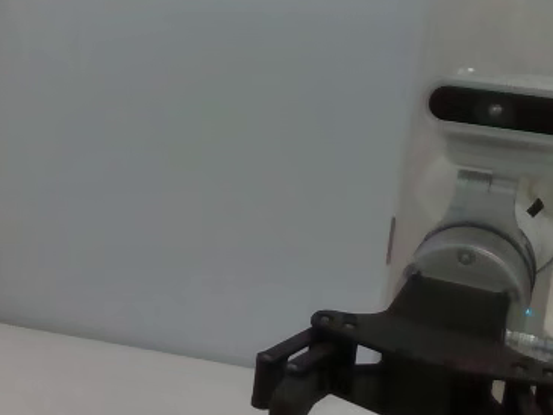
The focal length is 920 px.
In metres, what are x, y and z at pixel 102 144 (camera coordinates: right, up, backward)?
(-0.161, 0.058, -0.844)

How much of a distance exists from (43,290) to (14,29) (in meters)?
0.247

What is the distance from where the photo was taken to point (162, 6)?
82.4 cm

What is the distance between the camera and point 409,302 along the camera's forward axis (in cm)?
48.2

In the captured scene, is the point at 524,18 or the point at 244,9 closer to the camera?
the point at 244,9

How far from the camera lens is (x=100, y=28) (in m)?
0.831

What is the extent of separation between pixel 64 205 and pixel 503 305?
1.631ft

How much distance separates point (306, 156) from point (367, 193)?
0.203 ft

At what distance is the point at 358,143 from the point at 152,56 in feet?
0.662

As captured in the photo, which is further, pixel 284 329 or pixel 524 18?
pixel 524 18

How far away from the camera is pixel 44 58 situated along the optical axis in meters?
0.839

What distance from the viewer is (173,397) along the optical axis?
2.430ft

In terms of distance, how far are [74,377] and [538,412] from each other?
0.416 meters

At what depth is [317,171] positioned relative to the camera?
2.721 feet

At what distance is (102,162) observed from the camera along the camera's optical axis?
2.776ft

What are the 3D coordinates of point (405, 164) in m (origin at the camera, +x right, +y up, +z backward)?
(0.113, 0.039, -0.828)

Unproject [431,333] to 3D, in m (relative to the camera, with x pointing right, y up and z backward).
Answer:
(0.075, -0.062, -0.467)

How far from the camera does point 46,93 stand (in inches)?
33.18

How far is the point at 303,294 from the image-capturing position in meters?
0.843

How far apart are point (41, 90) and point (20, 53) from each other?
0.040 metres
